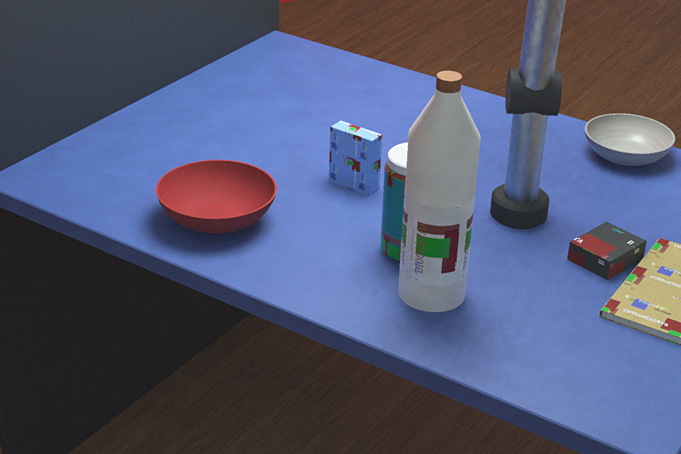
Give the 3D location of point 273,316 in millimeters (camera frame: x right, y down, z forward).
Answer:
(-87, 116, 1658)

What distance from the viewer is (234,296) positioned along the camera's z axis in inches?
66.30

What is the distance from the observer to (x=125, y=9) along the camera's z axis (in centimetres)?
205.4

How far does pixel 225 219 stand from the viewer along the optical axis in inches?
68.28

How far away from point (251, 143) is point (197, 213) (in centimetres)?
23.9

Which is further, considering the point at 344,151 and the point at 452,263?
the point at 344,151

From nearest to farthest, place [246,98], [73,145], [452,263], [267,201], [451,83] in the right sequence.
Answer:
[451,83] < [452,263] < [267,201] < [73,145] < [246,98]

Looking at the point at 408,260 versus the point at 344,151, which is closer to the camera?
the point at 408,260

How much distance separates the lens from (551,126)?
2118mm

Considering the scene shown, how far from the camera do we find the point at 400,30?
4.043 meters

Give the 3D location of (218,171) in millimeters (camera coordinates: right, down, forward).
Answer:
(-179, -82, 1876)

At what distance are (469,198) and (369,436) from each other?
35.25 inches

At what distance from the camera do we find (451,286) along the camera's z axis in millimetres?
1632

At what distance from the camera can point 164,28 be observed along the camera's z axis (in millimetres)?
2151

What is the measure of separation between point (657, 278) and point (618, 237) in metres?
0.084

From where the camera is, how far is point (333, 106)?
7.082 feet

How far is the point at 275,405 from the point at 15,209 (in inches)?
29.65
